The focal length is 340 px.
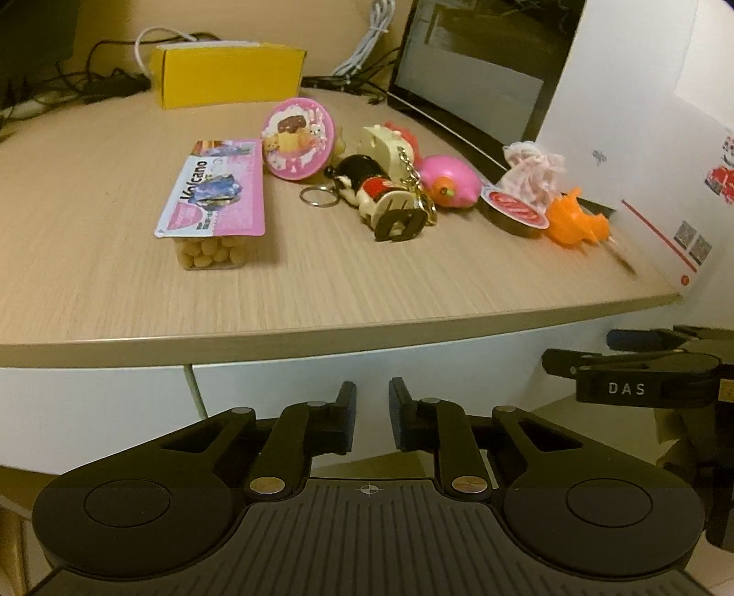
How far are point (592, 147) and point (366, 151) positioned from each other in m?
0.24

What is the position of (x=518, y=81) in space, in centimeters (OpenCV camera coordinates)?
(14.9, -20.7, 25.7)

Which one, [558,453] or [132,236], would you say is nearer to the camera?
[558,453]

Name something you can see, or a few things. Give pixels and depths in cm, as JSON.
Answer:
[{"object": "pink toy", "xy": [450, 184], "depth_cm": 21.4}, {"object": "dark screen", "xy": [473, 69], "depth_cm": 31.8}, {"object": "snack box", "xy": [216, 202], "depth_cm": 14.0}, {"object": "round pink tin", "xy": [298, 138], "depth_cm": 20.3}, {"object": "yellow box", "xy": [230, 74], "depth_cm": 33.1}]

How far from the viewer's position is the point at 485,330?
0.559ft

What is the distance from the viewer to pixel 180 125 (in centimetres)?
27.5

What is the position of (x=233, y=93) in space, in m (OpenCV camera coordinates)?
(-0.163, -0.254, 0.353)

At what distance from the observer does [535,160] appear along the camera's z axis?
0.25 meters

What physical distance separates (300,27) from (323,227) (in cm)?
52.2

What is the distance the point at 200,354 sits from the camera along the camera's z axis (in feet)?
0.40

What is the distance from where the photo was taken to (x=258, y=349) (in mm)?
131

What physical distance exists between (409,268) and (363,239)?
30 millimetres

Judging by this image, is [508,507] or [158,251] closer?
[508,507]

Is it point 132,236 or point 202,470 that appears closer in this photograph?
point 202,470

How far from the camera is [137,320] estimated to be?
112 millimetres

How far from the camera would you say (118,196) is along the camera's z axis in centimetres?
16.7

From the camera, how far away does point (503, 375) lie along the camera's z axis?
0.667 feet

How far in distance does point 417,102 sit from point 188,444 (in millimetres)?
505
